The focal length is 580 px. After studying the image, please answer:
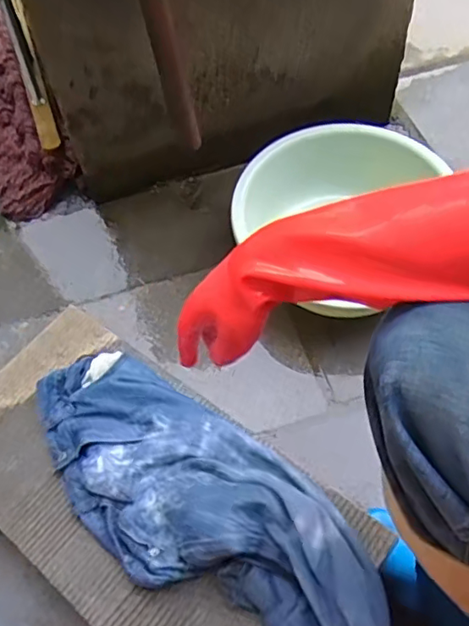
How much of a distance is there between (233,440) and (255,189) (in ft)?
1.438

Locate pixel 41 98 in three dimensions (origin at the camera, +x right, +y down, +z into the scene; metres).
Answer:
(-0.366, -0.406, 1.124)

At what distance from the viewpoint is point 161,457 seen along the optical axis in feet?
2.300

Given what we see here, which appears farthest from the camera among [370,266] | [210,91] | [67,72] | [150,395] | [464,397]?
[210,91]

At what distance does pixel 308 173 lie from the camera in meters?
0.955

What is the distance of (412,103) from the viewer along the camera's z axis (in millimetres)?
1178

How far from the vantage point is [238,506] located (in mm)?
602

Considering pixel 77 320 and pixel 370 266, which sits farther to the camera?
pixel 77 320

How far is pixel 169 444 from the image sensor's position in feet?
2.331

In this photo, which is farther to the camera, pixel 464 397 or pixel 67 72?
pixel 67 72

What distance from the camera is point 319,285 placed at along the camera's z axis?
417 millimetres

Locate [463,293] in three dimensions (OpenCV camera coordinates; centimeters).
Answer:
(14.7, -1.2, 36.9)

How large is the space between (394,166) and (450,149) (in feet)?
0.924

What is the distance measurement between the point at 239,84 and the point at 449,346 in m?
0.733

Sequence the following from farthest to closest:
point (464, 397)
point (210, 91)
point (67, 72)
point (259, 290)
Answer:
point (210, 91) > point (67, 72) > point (259, 290) > point (464, 397)

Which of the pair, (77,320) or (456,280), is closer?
(456,280)

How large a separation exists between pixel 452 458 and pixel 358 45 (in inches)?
33.22

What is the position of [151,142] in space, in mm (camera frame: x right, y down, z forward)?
(-140, -286, 988)

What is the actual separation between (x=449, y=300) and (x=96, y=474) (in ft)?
1.645

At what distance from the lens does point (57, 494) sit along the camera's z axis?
74.2 centimetres

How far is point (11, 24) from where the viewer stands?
1.101 metres

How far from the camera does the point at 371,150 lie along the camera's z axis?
0.940 m

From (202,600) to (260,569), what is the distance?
8.6 cm
